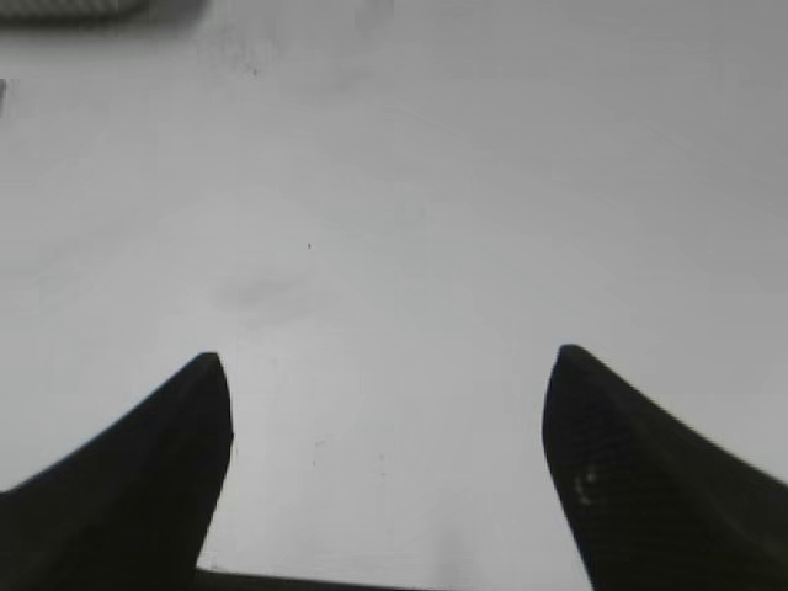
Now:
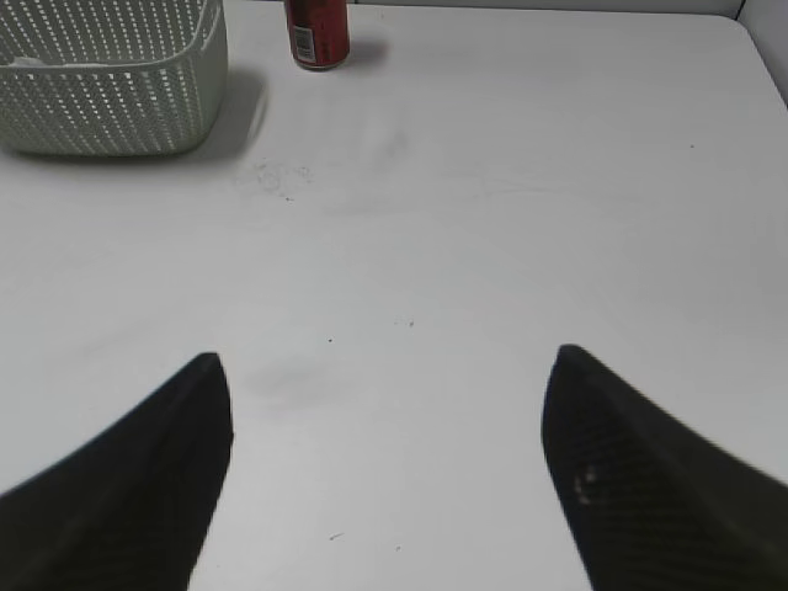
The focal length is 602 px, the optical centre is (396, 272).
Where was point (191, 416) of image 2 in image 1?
on the gripper
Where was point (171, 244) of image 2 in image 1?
[122, 126]
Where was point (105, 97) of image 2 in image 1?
out of view
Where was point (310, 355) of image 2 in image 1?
[284, 256]
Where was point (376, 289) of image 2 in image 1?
[355, 183]
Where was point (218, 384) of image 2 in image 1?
on the gripper
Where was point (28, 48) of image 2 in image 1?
out of view
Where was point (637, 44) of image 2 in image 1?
out of view
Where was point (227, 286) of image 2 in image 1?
[188, 176]
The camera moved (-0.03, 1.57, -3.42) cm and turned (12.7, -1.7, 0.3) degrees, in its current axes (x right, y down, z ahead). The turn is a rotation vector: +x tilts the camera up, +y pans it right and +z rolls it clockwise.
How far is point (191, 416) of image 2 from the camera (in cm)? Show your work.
In image 1: it moves with the camera, so can't triangulate
Depth by eye: about 9.8 cm
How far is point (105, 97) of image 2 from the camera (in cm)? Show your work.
In image 1: out of view, so can't triangulate
Depth by eye: about 42.2 cm
